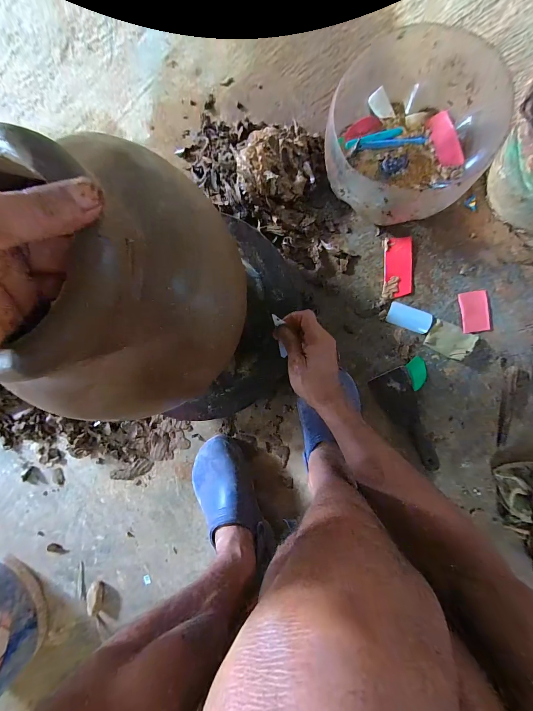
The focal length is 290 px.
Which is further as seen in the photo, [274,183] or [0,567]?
[0,567]

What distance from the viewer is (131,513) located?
59.0cm

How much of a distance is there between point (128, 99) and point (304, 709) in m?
0.85

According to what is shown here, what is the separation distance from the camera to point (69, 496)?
0.60 metres

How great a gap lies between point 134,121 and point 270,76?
283 mm

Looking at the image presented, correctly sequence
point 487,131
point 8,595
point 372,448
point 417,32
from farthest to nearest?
point 8,595 > point 487,131 > point 417,32 > point 372,448

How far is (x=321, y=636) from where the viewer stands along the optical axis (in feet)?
0.36

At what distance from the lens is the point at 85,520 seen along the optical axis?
0.60 metres

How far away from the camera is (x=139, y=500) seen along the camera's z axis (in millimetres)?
589

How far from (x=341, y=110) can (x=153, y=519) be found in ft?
2.76

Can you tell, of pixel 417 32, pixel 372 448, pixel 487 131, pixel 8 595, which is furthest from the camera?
pixel 8 595

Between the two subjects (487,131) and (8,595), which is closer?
(487,131)

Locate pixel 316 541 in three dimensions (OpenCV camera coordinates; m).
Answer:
(0.031, 0.116, 0.179)

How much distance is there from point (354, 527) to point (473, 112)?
64.5 centimetres

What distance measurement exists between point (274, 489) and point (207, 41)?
875mm

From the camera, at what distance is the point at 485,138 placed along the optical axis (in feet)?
1.53

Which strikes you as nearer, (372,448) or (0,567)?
(372,448)

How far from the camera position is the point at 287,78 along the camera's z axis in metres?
0.55

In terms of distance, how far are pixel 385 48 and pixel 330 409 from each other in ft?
1.80

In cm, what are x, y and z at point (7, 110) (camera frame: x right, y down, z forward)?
(-54.1, -51.2, 60.0)

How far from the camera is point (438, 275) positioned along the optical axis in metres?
0.52

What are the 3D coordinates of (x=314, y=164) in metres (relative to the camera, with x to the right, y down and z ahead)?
(0.088, -0.352, 0.530)

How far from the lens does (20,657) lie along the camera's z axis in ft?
1.81
